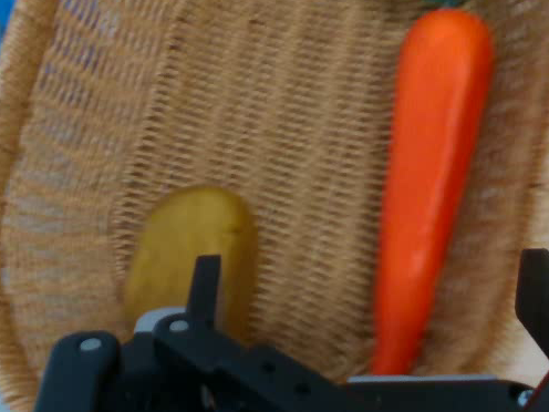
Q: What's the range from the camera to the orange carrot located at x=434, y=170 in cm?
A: 30 centimeters
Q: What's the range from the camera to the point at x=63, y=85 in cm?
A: 36 centimeters
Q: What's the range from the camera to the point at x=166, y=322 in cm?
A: 14 centimeters
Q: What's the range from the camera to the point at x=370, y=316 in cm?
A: 32 centimeters
